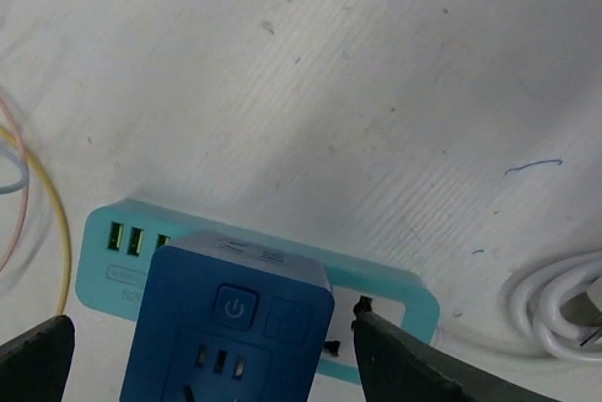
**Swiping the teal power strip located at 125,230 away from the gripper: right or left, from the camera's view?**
left

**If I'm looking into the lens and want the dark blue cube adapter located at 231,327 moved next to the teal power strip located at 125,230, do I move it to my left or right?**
right

